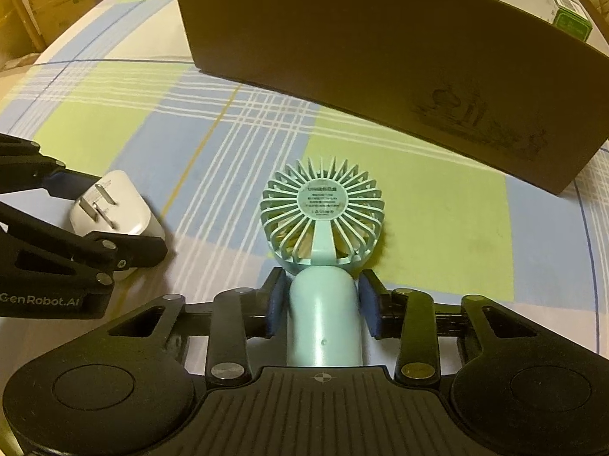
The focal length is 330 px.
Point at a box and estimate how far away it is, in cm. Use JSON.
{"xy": [452, 57], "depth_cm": 16.7}
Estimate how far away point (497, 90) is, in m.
0.168
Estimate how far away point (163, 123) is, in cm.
24.1
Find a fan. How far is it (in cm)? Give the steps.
Pixel: (324, 215)
Edge pixels: (260, 218), (383, 212)
Apparent span = sqrt((383 - 260)^2 + (218 - 212)^2) = 123 px
Physical span: about 5.5 cm
Distance = focal length * physical span / apparent span = 330 * 5.5 / 123 = 14.8 cm
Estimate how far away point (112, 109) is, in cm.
25.4
